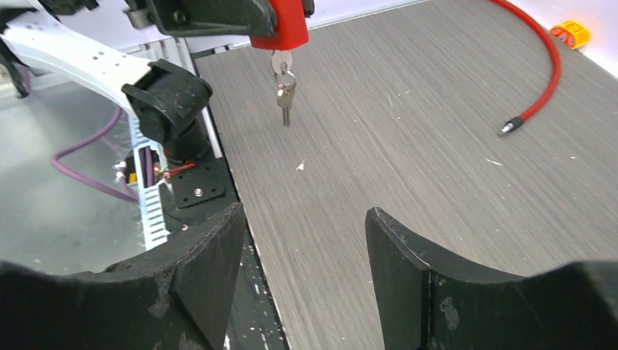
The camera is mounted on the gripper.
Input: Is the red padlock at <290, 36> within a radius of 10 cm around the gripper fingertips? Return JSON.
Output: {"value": true}
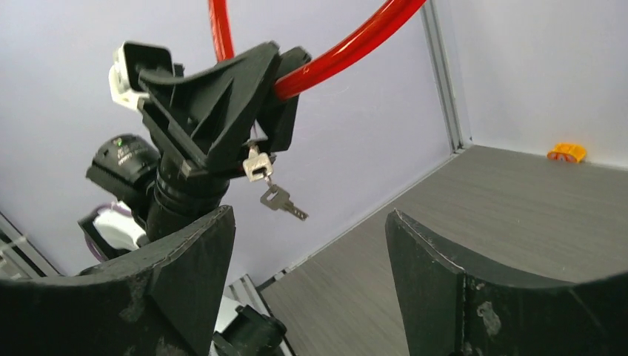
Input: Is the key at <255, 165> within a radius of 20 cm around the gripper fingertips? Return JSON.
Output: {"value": true}
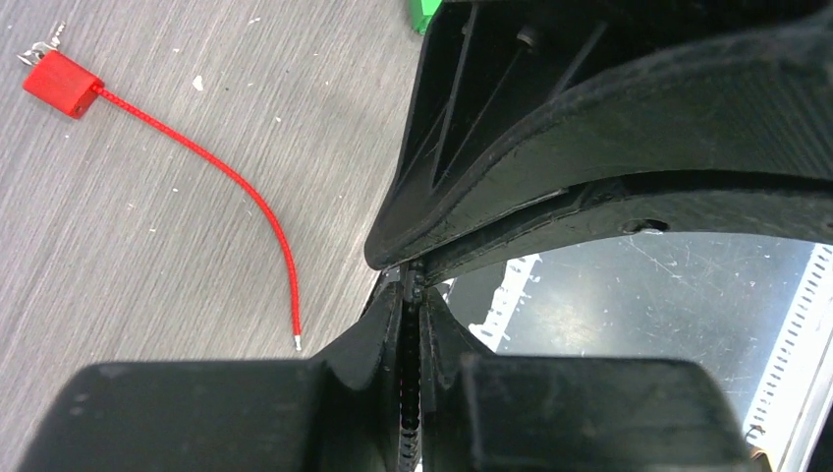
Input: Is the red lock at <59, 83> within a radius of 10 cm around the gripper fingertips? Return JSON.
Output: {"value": false}
